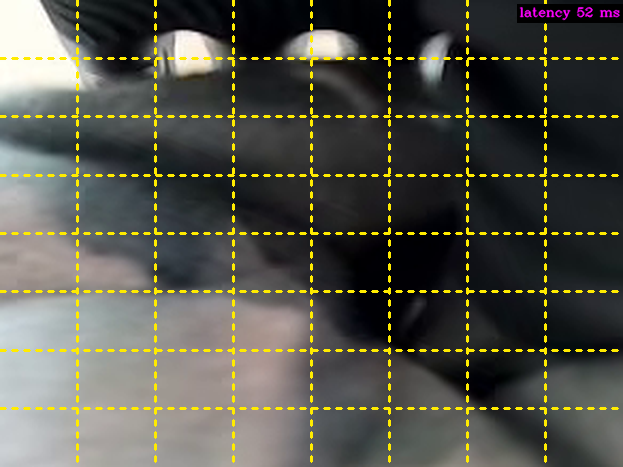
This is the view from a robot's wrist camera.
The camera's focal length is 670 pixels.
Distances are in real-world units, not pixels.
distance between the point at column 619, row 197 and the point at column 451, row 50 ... 2.2 cm
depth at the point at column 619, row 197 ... 5.9 cm
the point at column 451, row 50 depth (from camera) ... 6.9 cm
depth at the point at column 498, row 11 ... 5.9 cm
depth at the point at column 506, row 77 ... 6.1 cm
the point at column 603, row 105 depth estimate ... 5.5 cm
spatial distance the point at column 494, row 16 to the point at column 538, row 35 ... 0.5 cm
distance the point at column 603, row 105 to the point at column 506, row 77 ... 0.9 cm
